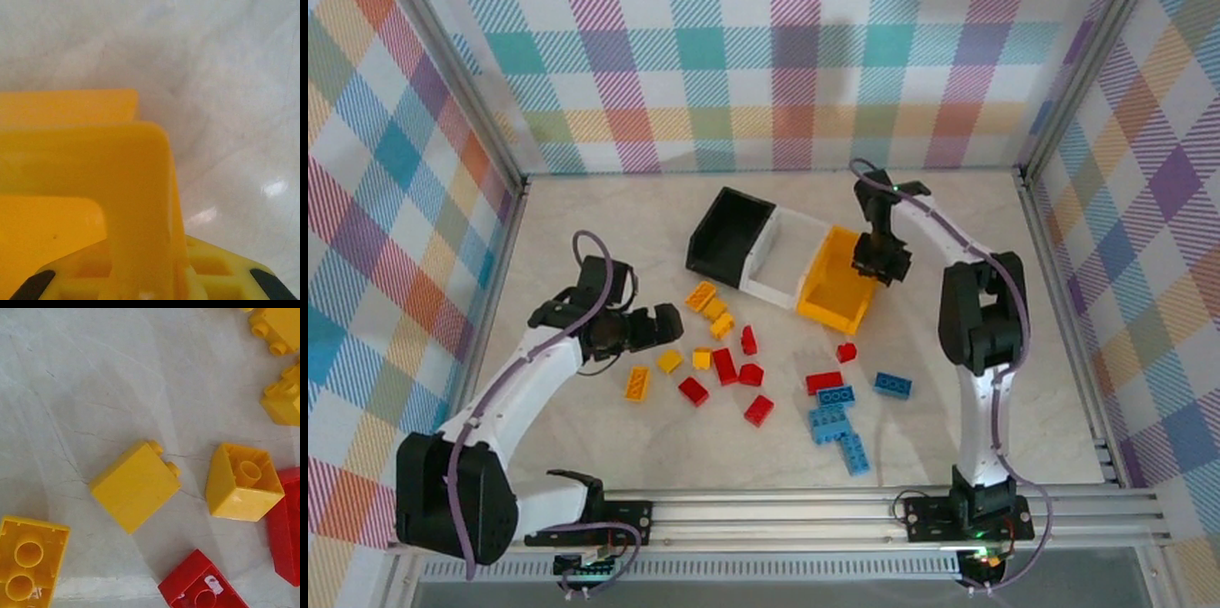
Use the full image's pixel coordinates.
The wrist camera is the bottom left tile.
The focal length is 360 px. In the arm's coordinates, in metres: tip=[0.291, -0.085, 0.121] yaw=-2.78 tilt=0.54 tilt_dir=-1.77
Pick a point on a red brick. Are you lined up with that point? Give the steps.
Red brick: at (206, 595)
Spot straight below the gripper: (97, 485)
Offset right in the image ≈ 0.059 m
Offset up in the image ≈ -0.063 m
Image right, in the arm's axes = (cos(yaw), sin(yaw)) = (cos(-2.78), sin(-2.78)) = (-0.935, -0.354)
Image up, in the arm's axes = (-sin(yaw), cos(yaw)) = (0.354, -0.935)
Move = offset right × image right + offset up × image up = 0.059 × (-0.935, -0.354) + (-0.063) × (0.354, -0.935) = (-0.077, 0.038) m
New position = tip + move = (0.291, -0.085) + (-0.077, 0.038) = (0.214, -0.047) m
Length of the move = √((-0.077)² + 0.038²) = 0.086 m
Lined up (within 0.02 m)? 0.086 ≥ 0.02, so no
